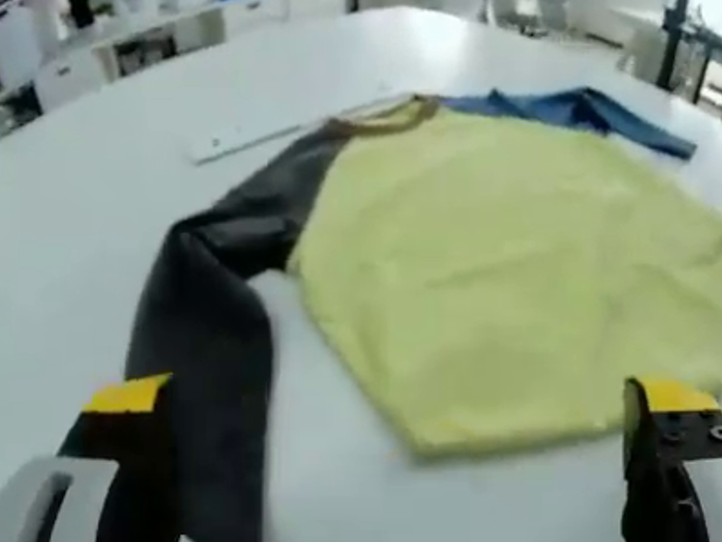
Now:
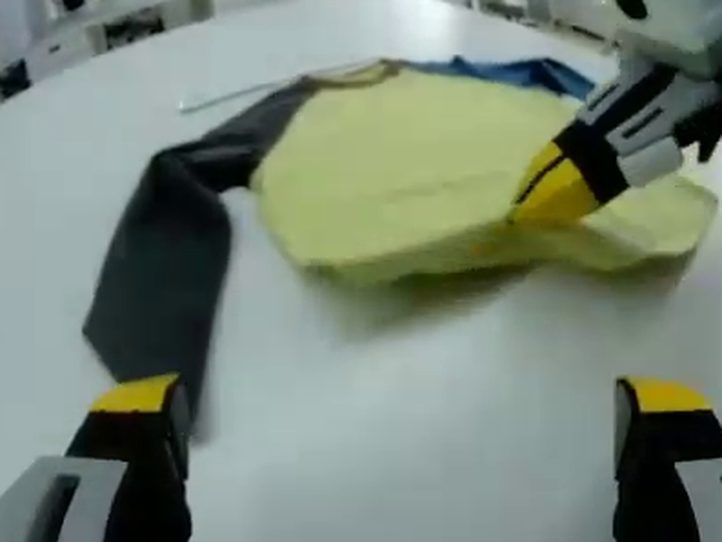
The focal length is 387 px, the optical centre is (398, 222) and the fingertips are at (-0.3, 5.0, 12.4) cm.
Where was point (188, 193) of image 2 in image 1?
[215, 284]
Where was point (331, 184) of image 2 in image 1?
[381, 268]
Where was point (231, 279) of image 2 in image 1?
[280, 395]
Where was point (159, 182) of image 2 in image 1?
[180, 270]
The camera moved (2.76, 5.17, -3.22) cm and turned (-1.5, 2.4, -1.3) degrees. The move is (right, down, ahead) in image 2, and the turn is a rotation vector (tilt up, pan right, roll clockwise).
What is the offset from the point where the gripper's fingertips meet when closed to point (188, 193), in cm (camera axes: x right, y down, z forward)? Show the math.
Same point in image 1: (215, 284)
Lens distortion: too large to triangulate
Estimated depth: about 24.6 cm
Right of the camera: about -15.0 cm
Down from the camera: about -2.0 cm
From the fingertips = (right, down, depth) - fingertips = (-15.0, -2.0, 24.6) - (-0.3, 5.0, 12.4) = (-14.7, -7.0, 12.2) cm
Between the fingers? no
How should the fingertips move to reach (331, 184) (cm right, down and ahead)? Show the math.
Same point in image 1: (381, 268)
Lens distortion: small
Corrected for the turn = (381, 268) rotated by (1.5, -2.4, 1.3) degrees = (364, 257)
Parallax in y = 257 - 184 = 73 px
Pixels from centre = 257 - 222 = 35 px
Depth = (focal length * move down - pixels from centre * move ahead) / parallax = (387 * 5.17 - 35 * (-3.22)) / 73 = (2000.79 - (-112.7)) / 73 = 2113.49 / 73 = 29.0 cm
Right of the camera = (x - centre x) * depth / focal length = (331 - 398) * 29.0 / 387 = -5.0 cm
Down from the camera = (y - centre y) * depth / focal length = (184 - 222) * 29.0 / 387 = -2.8 cm
From the fingertips = (right, down, depth) - fingertips = (-5.0, -2.8, 29.0) - (-0.3, 5.0, 12.4) = (-4.7, -7.8, 16.6) cm
Between the fingers? no
